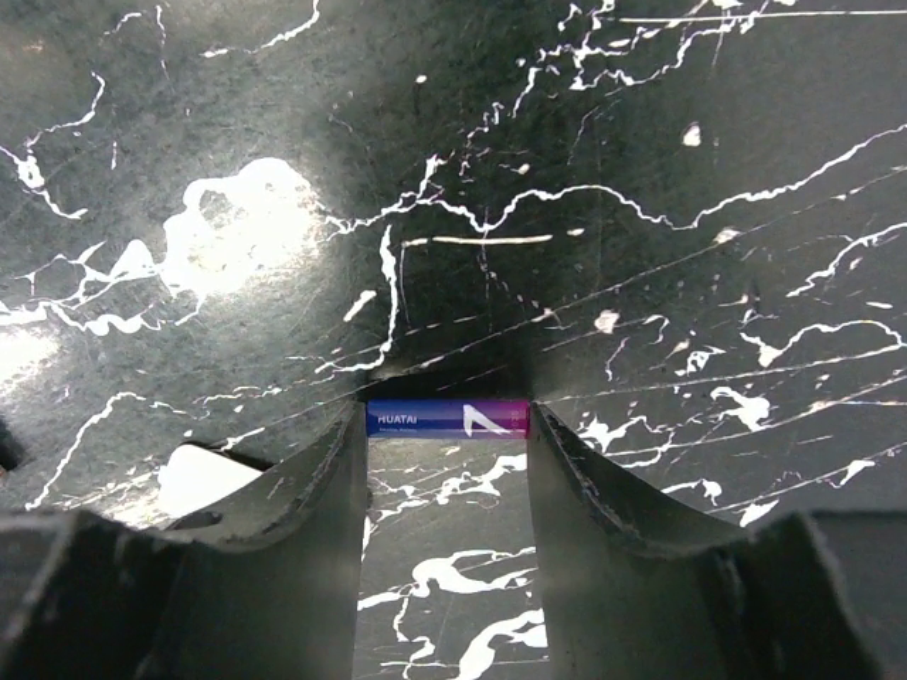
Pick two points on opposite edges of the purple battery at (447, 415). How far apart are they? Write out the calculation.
Real size ≈ 1.0 cm
Opposite edges: (447, 400), (447, 438)
Apparent size = 438 - 400 = 38 px
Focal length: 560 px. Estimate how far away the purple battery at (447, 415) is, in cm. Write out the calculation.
Distance = focal length * real size / apparent size = 560 * 1.0 / 38 = 14.7 cm
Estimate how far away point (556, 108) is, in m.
0.123
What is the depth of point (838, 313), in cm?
15.1
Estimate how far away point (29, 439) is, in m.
0.152
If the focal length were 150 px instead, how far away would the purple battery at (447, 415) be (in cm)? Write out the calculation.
Distance = focal length * real size / apparent size = 150 * 1.0 / 38 = 3.9 cm
